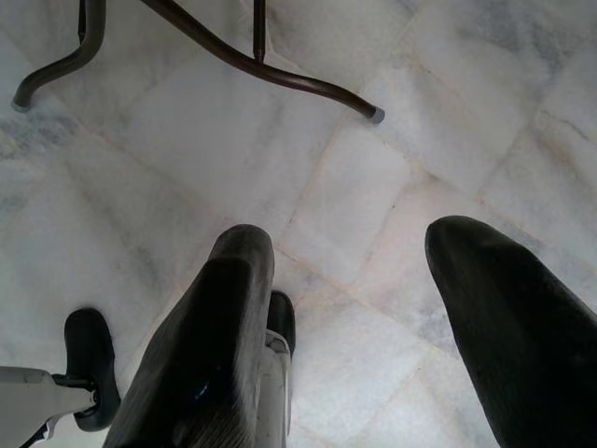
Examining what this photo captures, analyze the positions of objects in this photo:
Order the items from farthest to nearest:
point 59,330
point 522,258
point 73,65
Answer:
point 59,330
point 73,65
point 522,258

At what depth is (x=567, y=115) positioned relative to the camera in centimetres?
67.6

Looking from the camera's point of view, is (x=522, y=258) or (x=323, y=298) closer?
(x=522, y=258)

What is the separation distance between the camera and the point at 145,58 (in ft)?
2.205

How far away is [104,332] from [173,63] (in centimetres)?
48.5

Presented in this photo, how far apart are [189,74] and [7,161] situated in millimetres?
357

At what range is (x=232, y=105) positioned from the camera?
666mm

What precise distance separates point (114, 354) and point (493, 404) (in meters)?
0.694

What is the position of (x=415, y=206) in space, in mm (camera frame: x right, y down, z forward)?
(203, -30, 656)

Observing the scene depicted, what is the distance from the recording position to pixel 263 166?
2.162ft

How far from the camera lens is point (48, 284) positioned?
0.647m

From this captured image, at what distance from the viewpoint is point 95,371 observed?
23.97 inches

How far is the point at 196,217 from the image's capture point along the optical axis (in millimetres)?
653

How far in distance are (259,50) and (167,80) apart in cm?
22.1

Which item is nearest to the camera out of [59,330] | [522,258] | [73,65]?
[522,258]

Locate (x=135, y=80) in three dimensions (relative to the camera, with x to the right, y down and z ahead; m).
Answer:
(-0.293, -0.257, 0.670)

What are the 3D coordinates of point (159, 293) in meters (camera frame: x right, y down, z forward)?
(-0.240, 0.119, 0.644)

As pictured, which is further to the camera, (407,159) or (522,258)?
(407,159)

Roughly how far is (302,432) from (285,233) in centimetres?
33.4

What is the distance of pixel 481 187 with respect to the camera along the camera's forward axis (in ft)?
2.172

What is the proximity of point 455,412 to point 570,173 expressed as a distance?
46.5 centimetres

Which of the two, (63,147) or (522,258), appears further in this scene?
(63,147)

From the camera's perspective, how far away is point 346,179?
0.658m
